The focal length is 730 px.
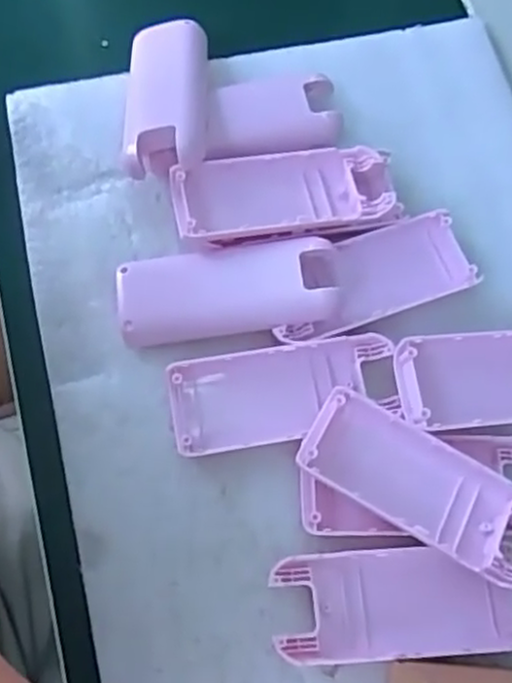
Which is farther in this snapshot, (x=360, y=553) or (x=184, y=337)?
(x=184, y=337)

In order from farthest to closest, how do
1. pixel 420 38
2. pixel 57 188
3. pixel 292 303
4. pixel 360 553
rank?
pixel 420 38 > pixel 57 188 > pixel 292 303 > pixel 360 553

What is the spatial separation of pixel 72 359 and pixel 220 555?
115mm

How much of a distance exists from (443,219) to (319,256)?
0.070 m

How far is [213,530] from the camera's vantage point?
324 millimetres

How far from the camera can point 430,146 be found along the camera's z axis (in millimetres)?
409

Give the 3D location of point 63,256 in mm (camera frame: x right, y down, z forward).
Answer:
(-97, -42, 365)

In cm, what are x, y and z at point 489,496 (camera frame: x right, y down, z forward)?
(9.9, 6.6, 31.7)

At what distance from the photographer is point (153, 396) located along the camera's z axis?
342mm

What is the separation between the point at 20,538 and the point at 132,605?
175mm

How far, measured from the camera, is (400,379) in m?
0.339

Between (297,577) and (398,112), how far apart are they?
0.844 ft

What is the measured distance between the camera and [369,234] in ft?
1.200

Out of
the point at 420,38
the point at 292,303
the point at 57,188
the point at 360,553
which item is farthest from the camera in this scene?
the point at 420,38

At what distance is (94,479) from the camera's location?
328 mm

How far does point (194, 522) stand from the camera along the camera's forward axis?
32.5 centimetres

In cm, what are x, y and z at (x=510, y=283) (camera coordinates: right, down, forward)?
(13.1, -3.0, 38.5)

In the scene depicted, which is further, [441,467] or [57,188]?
[57,188]

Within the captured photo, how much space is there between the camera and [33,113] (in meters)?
0.394

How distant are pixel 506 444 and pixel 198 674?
0.550ft

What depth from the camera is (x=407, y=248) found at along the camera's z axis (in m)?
0.368

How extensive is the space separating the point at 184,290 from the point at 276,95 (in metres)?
0.124

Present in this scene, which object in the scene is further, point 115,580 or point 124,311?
point 124,311
